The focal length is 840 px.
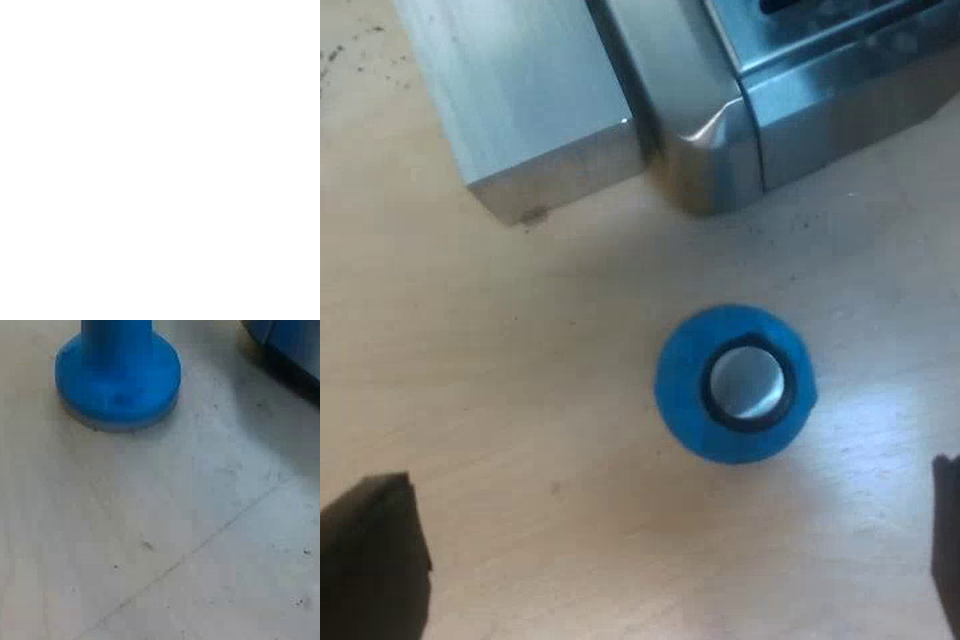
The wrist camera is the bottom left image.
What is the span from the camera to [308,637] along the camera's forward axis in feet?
0.914

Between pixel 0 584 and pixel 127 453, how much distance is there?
2.88 inches

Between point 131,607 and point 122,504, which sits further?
point 122,504

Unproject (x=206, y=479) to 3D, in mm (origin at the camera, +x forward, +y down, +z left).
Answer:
(320, 0, -18)

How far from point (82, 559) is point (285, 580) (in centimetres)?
7.1

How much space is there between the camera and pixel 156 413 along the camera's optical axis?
33.0 centimetres

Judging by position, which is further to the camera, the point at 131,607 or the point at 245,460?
the point at 245,460

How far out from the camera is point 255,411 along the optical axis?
0.342 m

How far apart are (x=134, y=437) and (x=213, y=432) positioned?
0.031 metres

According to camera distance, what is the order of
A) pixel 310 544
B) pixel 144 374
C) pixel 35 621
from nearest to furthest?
pixel 35 621 → pixel 310 544 → pixel 144 374

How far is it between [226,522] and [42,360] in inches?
4.40

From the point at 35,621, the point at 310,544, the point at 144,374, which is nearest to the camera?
the point at 35,621

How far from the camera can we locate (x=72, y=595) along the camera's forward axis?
0.940 feet

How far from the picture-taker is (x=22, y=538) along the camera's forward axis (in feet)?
0.986

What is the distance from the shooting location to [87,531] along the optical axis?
0.995 feet

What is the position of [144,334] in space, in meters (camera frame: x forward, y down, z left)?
(0.316, -0.055, 0.006)

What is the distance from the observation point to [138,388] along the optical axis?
0.323m

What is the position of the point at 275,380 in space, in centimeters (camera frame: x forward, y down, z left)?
(35.4, -4.2, -4.8)

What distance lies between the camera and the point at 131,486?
1.038 ft

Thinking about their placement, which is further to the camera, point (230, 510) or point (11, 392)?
point (11, 392)

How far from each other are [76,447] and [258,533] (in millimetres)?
79

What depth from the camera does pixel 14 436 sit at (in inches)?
13.02

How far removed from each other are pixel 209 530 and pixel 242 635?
4.3cm
